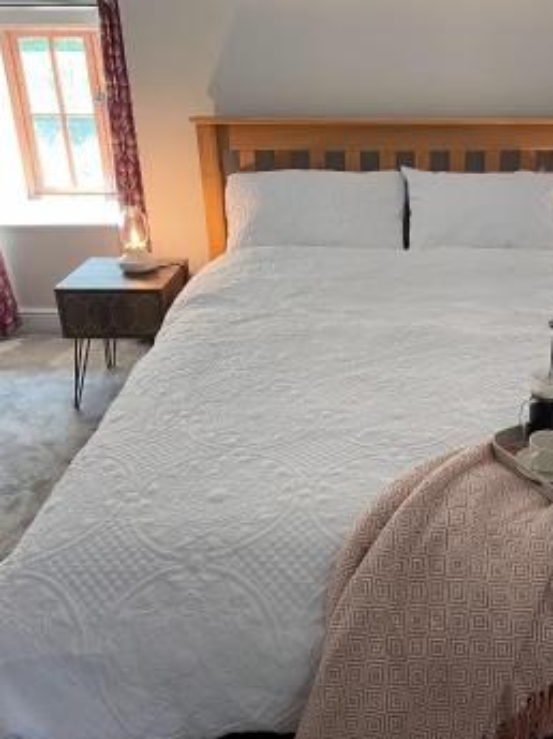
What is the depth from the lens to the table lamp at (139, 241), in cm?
341.8
